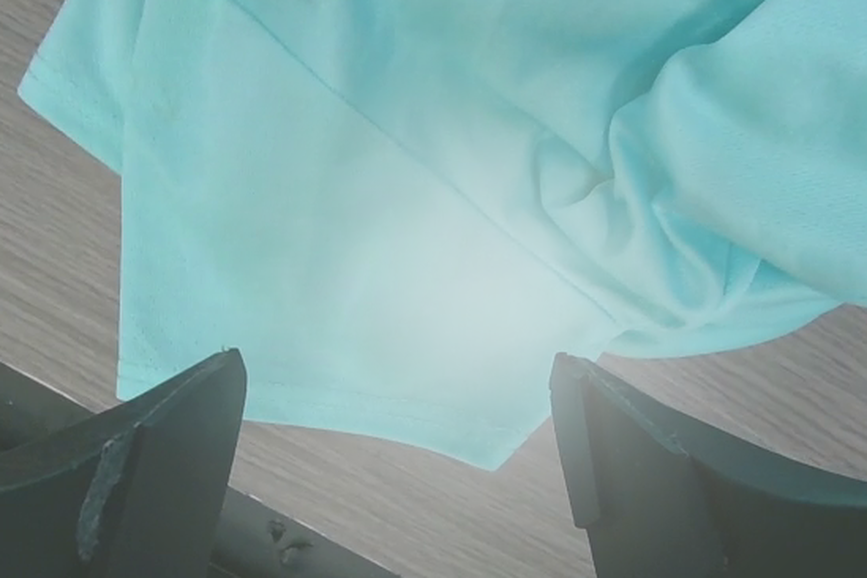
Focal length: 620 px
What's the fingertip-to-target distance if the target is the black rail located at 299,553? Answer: Distance from the fingertips to the black rail located at 299,553: 4.7 in.
